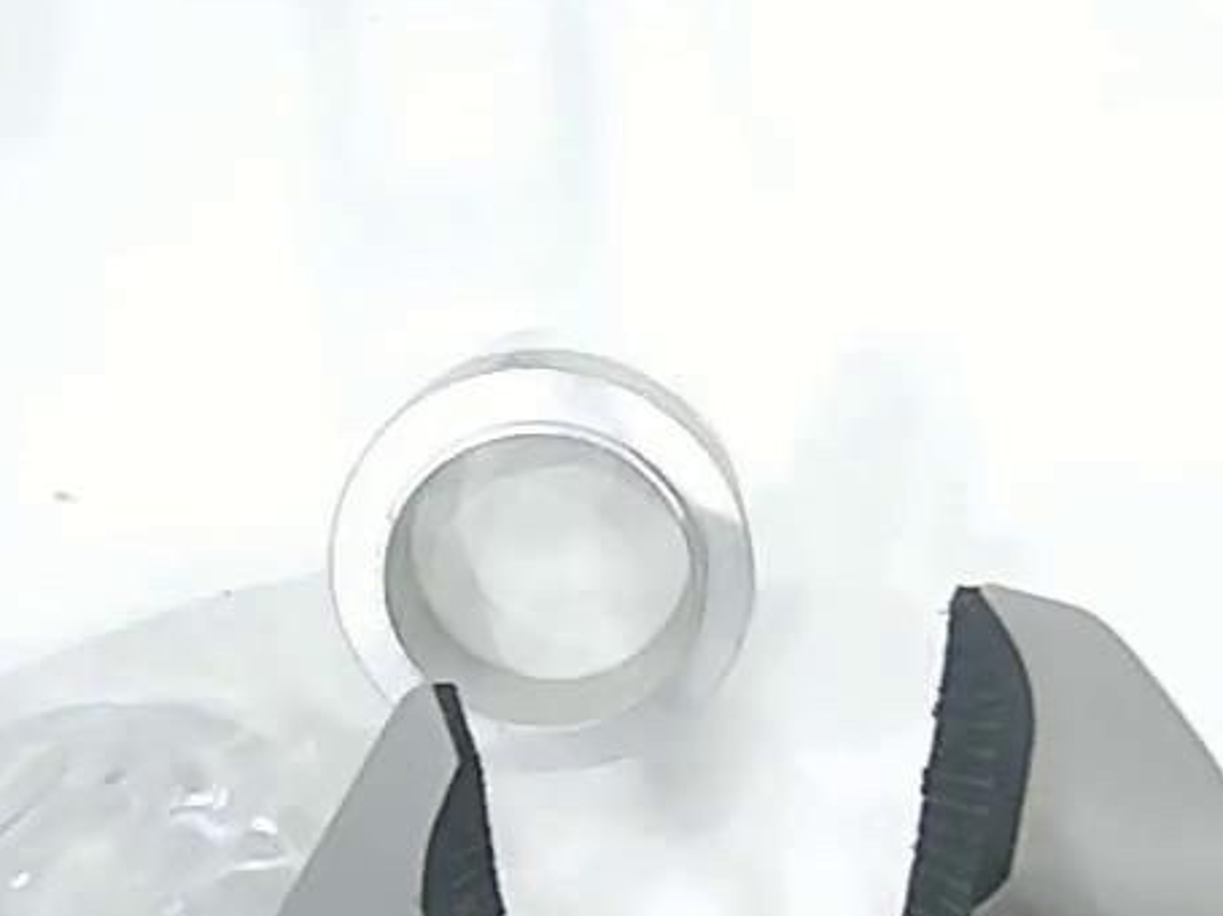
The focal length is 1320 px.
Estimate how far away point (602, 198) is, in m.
0.149
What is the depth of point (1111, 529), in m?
0.167
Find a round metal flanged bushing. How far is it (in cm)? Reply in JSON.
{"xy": [548, 400], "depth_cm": 15.4}
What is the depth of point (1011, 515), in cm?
16.6
